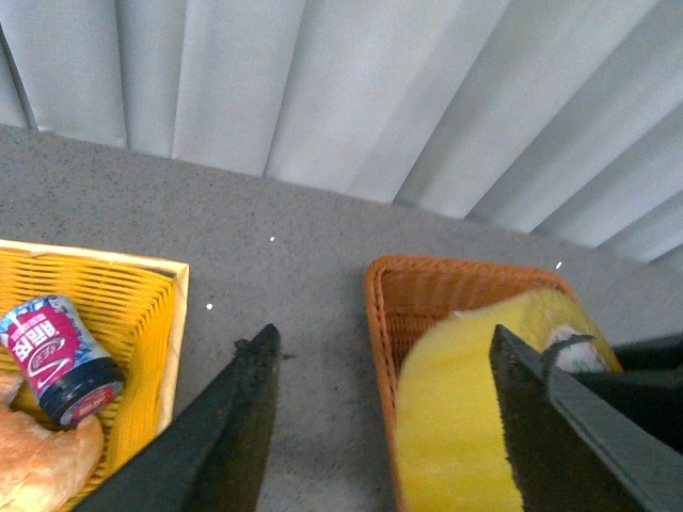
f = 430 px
Query: side-to-side offset of the golden-brown bread roll from fingertips
Result: left by 7.1 inches
Query: side-to-side offset of the basket at 411,290 from fingertips
Result: right by 2.4 inches
Query: Estimate how much forward motion is left before the fingertips draw level with the basket at 411,290.
Result: 11.0 inches
